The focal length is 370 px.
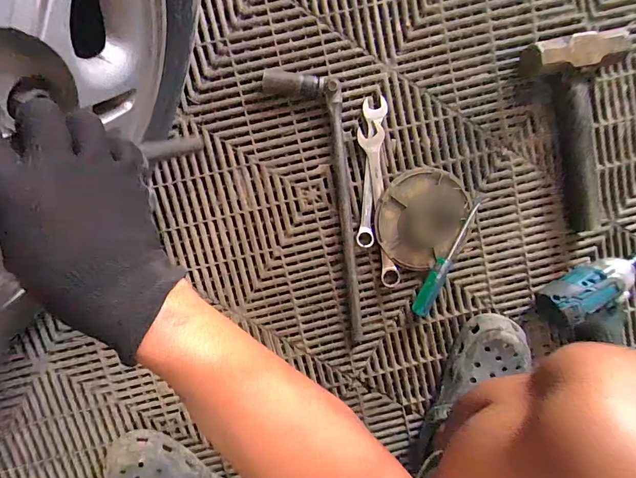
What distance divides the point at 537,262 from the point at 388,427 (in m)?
0.334

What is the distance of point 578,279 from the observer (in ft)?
1.664

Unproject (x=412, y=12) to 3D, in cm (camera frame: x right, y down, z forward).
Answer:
(12.6, -30.0, 48.6)

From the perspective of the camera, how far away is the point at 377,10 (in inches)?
18.99

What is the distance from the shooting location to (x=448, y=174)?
0.517 m

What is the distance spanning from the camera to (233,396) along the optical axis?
9.41 inches

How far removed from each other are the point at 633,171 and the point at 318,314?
46.9 cm

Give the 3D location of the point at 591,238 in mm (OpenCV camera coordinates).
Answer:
(401, 0, 538)

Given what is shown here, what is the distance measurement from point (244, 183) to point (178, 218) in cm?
10.4

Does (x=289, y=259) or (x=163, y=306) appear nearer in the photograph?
(x=163, y=306)

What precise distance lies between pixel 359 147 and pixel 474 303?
0.290 m

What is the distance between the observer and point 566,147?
50.6 cm

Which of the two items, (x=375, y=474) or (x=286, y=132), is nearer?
(x=375, y=474)

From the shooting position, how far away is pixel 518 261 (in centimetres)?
53.9

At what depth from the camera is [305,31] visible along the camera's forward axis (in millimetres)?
485

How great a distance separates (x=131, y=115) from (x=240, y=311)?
28.9 cm

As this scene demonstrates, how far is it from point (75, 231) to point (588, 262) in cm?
63.1

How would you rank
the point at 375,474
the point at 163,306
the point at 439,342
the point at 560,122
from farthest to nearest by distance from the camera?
the point at 439,342 → the point at 560,122 → the point at 375,474 → the point at 163,306

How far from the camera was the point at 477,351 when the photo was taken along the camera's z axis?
51.2 cm

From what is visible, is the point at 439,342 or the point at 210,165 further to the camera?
the point at 439,342

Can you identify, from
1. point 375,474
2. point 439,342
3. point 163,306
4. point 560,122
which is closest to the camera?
point 163,306

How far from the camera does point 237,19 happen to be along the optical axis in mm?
476

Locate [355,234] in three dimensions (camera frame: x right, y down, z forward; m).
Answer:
(0.053, -0.006, 0.518)
